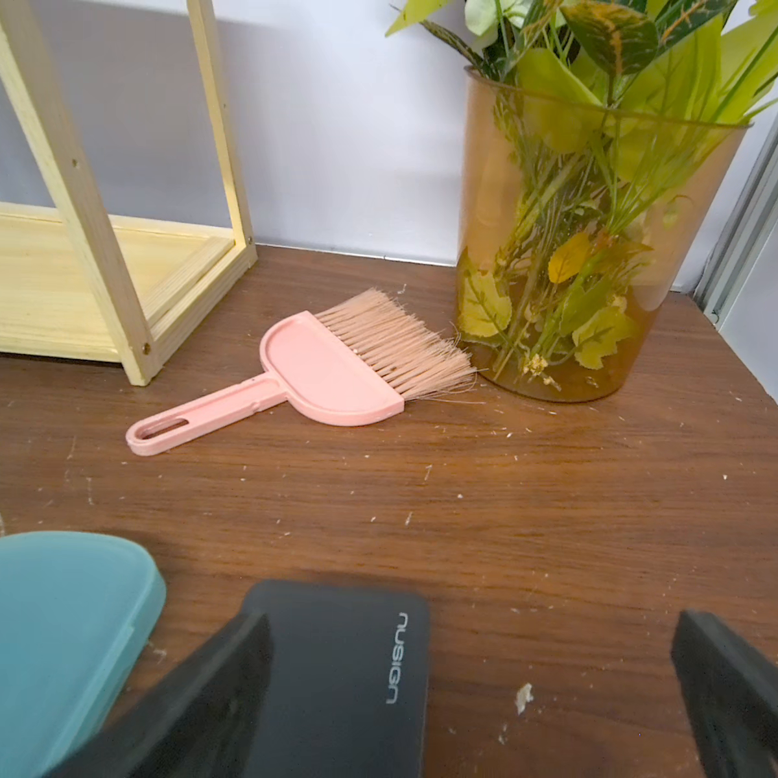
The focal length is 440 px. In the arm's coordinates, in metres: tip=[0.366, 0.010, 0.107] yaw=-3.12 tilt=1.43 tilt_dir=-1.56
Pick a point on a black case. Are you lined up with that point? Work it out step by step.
Black case: at (353, 673)
Spot straight below the gripper: below the picture
Offset right in the picture ≈ -0.029 m
Offset up in the picture ≈ 0.022 m
Picture right, in the arm's axes = (cos(yaw), sin(yaw)) = (cos(-3.12), sin(-3.12)) = (-1.000, -0.022)
Picture up, in the arm's axes = (-sin(yaw), cos(yaw)) = (0.022, -1.000)
Move = offset right · picture right + offset up · picture up = -0.029 · (-1.000, -0.022) + 0.022 · (0.022, -1.000) = (0.029, -0.021) m
Target = tip + move = (0.366, 0.010) + (0.029, -0.021) = (0.395, -0.011) m
Length of the move = √(0.029² + (-0.021)²) = 0.036 m
Lined up (within 0.02 m)? 0.036 ≥ 0.02, so no
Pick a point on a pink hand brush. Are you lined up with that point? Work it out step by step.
Pink hand brush: at (324, 371)
Spot straight below the gripper: below the picture
Offset right in the picture ≈ -0.086 m
Offset up in the picture ≈ 0.208 m
Picture right, in the arm's axes = (cos(yaw), sin(yaw)) = (cos(-3.12), sin(-3.12)) = (-1.000, -0.022)
Picture up, in the arm's axes = (-sin(yaw), cos(yaw)) = (0.022, -1.000)
Move = offset right · picture right + offset up · picture up = -0.086 · (-1.000, -0.022) + 0.208 · (0.022, -1.000) = (0.091, -0.206) m
Target = tip + move = (0.366, 0.010) + (0.091, -0.206) = (0.457, -0.196) m
Length of the move = √(0.091² + (-0.206)²) = 0.225 m
Lined up (within 0.02 m)? 0.225 ≥ 0.02, so no
